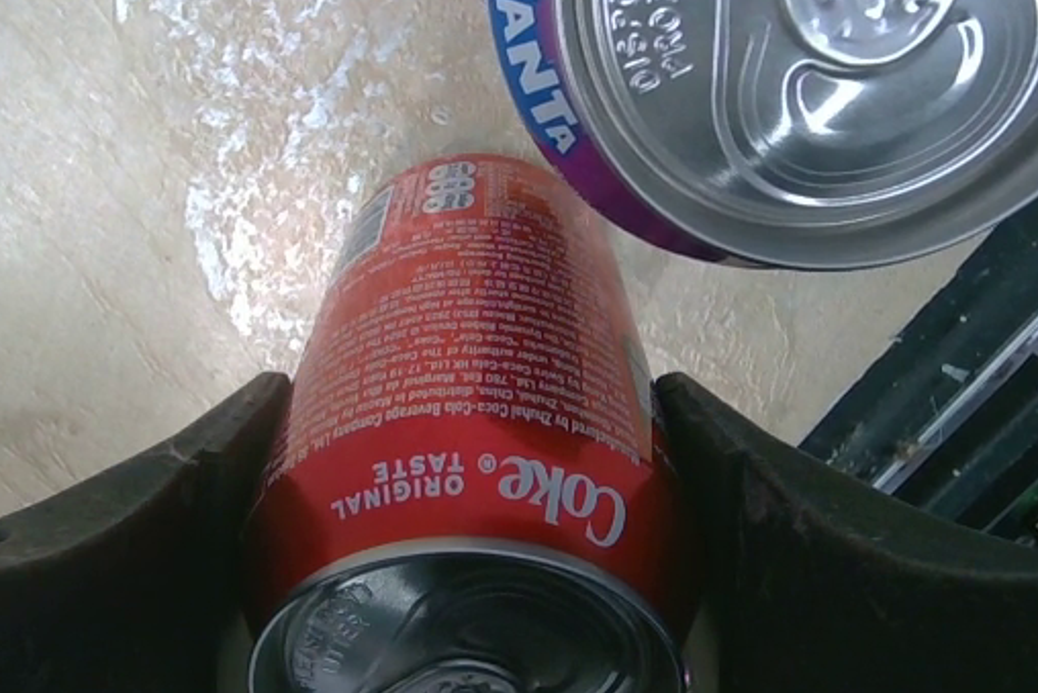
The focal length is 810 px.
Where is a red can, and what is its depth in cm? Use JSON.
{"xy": [475, 550], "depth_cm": 8.6}
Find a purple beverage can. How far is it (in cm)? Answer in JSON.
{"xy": [797, 45], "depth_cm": 6.9}
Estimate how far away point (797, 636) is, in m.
0.09
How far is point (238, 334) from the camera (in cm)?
21.0
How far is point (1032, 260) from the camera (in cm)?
21.1
